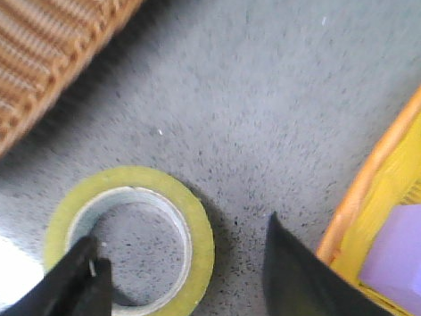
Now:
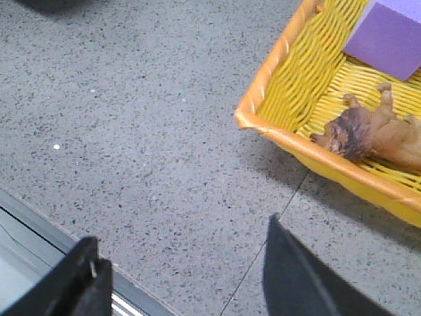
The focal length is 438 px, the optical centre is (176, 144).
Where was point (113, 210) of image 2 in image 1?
out of view
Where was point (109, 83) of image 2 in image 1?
hidden
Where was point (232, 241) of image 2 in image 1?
out of view
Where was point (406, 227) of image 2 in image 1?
out of view
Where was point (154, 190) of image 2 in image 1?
out of view
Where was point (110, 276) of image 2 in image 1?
on the gripper
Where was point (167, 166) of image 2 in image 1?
out of view
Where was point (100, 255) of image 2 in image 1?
on the gripper
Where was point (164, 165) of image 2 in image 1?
out of view
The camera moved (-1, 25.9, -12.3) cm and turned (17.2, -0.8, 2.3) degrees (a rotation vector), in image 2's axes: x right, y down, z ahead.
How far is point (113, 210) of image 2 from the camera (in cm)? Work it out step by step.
In image 1: out of view, so can't triangulate
Estimated depth ≈ 32.3 cm
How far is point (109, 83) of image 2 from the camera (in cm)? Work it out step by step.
In image 1: hidden, so can't triangulate
Estimated depth ≈ 39.0 cm
